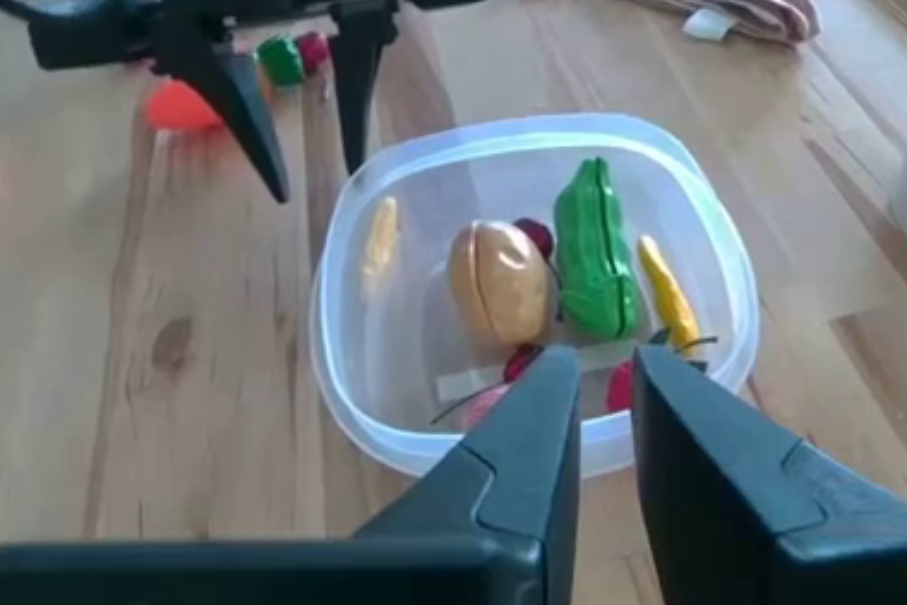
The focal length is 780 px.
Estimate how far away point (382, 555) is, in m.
0.036
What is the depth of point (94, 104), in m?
0.513
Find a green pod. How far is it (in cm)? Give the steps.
Position in the image: (593, 248)
Edge pixels: (556, 254), (628, 246)
Size in the image = √((628 - 556)² + (254 - 246)²) = 72 px
True size ≈ 3.5 cm
Distance = focal length × true size / size in the image = 780 × 3.5 / 72 = 37.9 cm
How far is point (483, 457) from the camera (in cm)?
7.2
